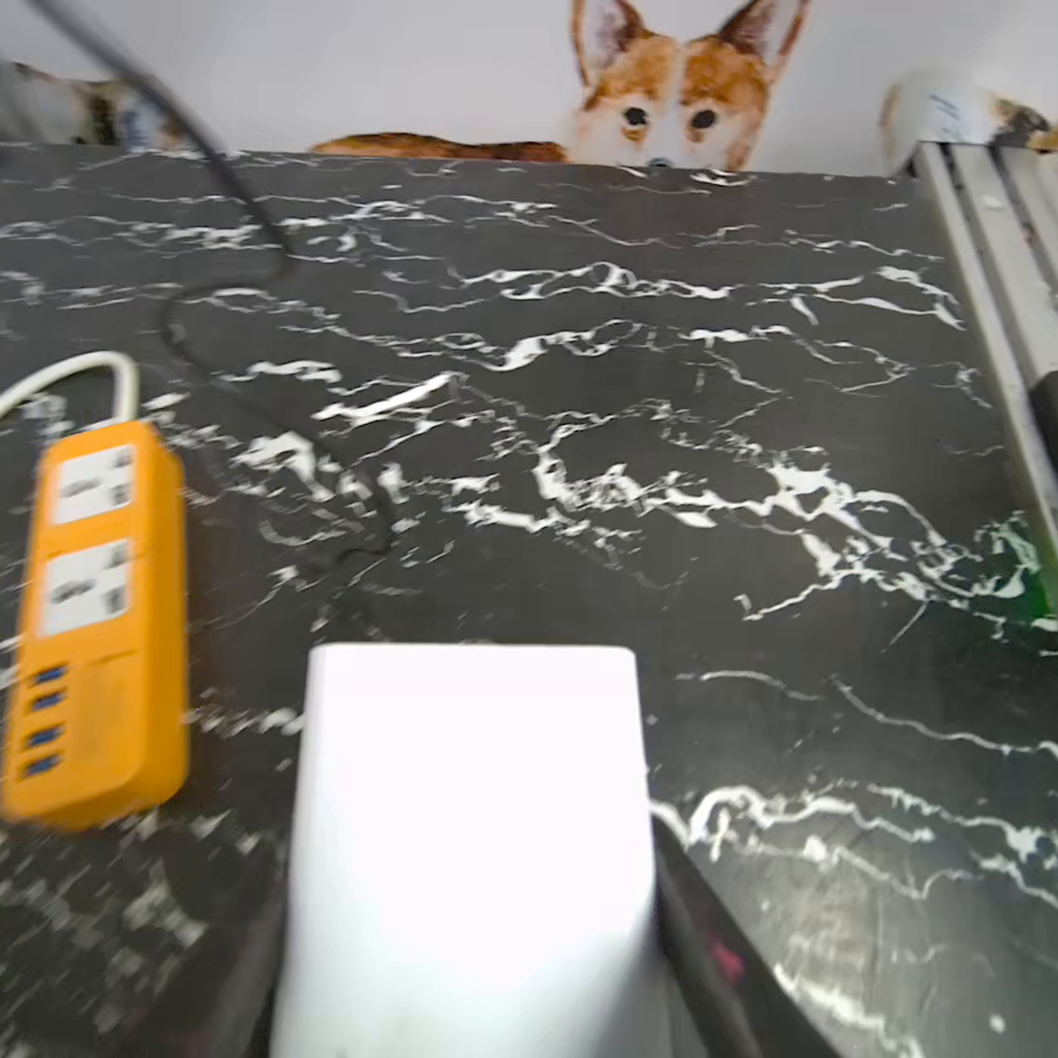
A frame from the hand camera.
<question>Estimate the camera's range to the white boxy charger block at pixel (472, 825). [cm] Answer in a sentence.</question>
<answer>Looking through the camera, the white boxy charger block at pixel (472, 825) is about 7.3cm away.</answer>
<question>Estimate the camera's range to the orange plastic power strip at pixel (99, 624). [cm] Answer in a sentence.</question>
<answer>Looking through the camera, the orange plastic power strip at pixel (99, 624) is about 23.0cm away.</answer>
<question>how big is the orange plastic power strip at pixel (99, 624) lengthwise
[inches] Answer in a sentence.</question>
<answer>End to end, the orange plastic power strip at pixel (99, 624) spans about 6.5in.</answer>
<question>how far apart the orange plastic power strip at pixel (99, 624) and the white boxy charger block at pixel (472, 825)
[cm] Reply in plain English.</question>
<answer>Straight-line distance, the orange plastic power strip at pixel (99, 624) to the white boxy charger block at pixel (472, 825): 21.4cm.</answer>
